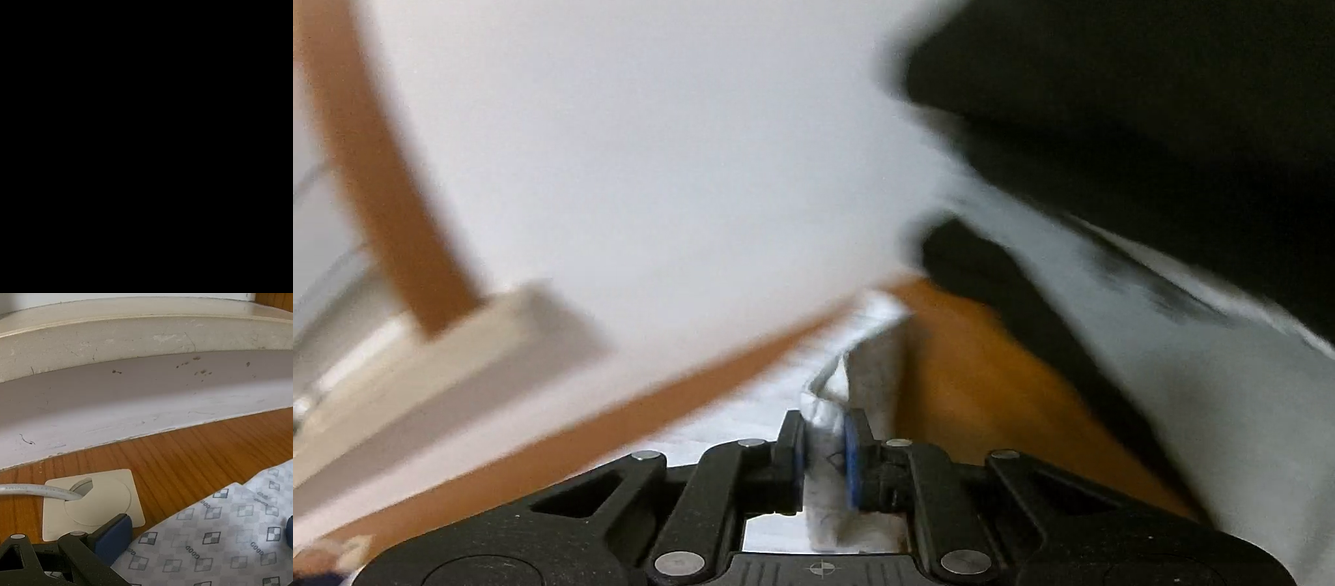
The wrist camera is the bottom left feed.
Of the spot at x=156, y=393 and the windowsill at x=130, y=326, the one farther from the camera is the spot at x=156, y=393.
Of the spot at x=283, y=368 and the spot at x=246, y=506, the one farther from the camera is the spot at x=283, y=368.
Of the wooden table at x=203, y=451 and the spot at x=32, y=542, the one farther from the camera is the wooden table at x=203, y=451.
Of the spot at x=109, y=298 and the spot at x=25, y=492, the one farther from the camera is the spot at x=109, y=298.
